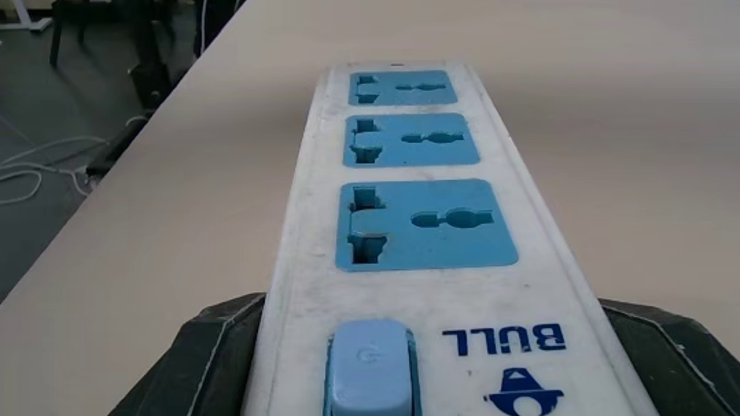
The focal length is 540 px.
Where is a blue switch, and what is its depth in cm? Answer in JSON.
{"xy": [368, 400], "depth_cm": 6.7}
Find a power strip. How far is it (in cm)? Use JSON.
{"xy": [448, 396], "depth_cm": 7.0}
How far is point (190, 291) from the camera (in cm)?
15.7
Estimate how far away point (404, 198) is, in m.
0.114
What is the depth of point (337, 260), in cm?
9.6
